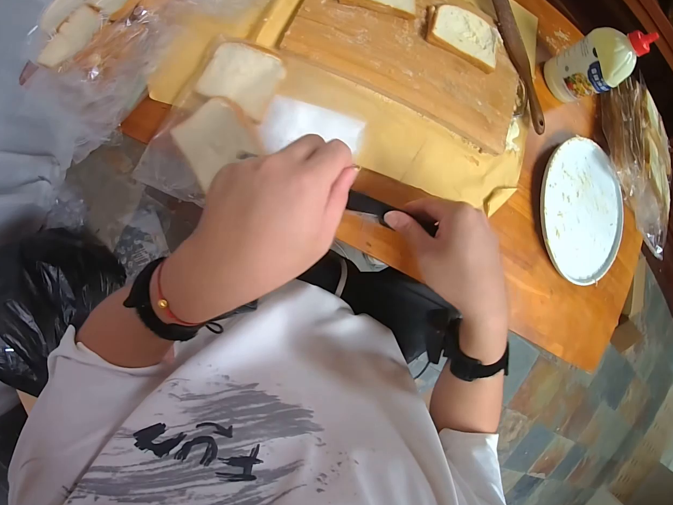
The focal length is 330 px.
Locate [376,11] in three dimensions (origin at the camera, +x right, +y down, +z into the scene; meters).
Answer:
(0.065, -0.314, 0.350)

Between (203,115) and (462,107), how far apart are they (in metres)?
0.324

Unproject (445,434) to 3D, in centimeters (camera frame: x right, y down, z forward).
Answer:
(13.5, 21.5, 33.7)

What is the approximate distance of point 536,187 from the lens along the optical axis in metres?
0.425

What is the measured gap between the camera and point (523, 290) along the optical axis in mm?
433

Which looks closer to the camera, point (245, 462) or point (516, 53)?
point (245, 462)

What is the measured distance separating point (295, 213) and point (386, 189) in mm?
210

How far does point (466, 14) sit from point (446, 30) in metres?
0.054

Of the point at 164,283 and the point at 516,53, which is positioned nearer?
the point at 164,283

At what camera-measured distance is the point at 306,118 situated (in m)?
0.370

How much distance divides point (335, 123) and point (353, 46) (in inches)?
4.24

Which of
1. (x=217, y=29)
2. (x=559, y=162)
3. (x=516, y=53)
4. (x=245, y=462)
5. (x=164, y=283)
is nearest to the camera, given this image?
(x=245, y=462)

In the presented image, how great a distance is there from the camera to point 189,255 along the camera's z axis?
0.218 metres

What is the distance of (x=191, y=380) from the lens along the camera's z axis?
0.247 metres

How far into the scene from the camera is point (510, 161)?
1.368 feet

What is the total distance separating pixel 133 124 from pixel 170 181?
10.4 cm

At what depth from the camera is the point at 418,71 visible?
0.371 m

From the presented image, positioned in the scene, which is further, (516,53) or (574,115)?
(574,115)

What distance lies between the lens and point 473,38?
367mm

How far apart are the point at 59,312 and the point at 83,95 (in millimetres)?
812

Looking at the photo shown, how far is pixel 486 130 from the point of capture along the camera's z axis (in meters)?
0.386

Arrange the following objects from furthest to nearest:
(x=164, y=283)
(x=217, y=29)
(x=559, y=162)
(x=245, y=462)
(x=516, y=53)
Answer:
(x=559, y=162) > (x=516, y=53) > (x=217, y=29) > (x=164, y=283) > (x=245, y=462)

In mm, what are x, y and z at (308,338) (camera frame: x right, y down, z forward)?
(-34, 111, 416)
